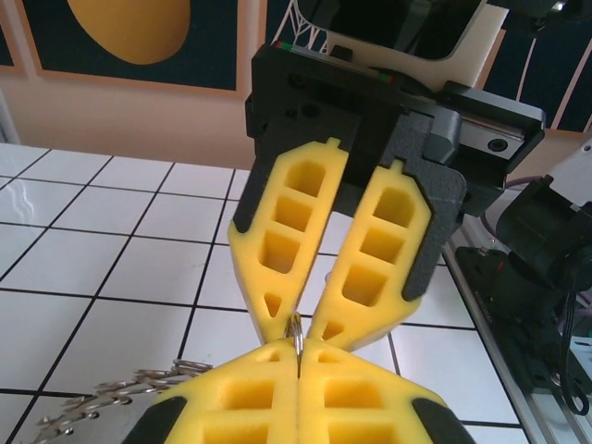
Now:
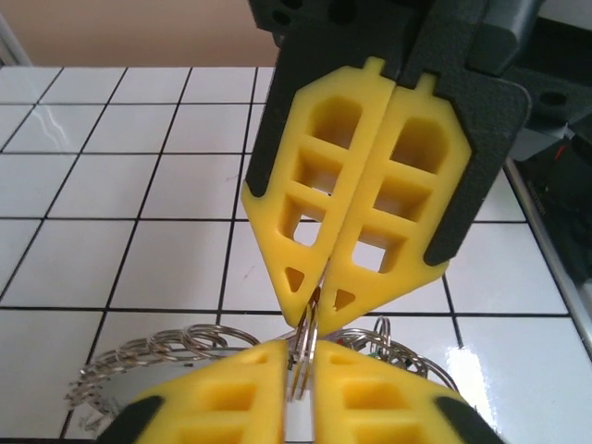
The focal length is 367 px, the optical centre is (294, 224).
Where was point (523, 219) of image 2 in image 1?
[471, 326]
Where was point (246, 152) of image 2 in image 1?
[215, 242]
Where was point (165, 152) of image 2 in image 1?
[135, 234]
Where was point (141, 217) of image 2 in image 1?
[99, 296]
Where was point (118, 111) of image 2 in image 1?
[96, 193]
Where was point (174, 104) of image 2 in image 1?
[152, 193]
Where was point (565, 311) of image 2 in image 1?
[516, 421]
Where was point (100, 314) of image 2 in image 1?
[30, 397]
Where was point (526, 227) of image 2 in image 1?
[475, 333]
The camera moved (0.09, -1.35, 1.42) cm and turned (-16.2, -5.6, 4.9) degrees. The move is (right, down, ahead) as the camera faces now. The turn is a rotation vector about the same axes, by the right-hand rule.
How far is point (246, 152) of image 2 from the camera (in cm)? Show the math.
In image 1: (215, 242)
Lens distortion: small
Corrected for the turn = (215, 242) rotated by (16.2, 5.6, -4.9) degrees = (248, 143)
Disparity in y = 143 - 152 = -9 px, too small to triangulate
Depth: about 43.7 cm
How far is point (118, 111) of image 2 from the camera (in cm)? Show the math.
In image 1: (96, 193)
Lens distortion: small
Corrected for the turn = (96, 193) rotated by (16.2, 5.6, -4.9) degrees = (124, 104)
Disparity in y = 104 - 111 = -7 px, too small to triangulate
Depth: about 49.0 cm
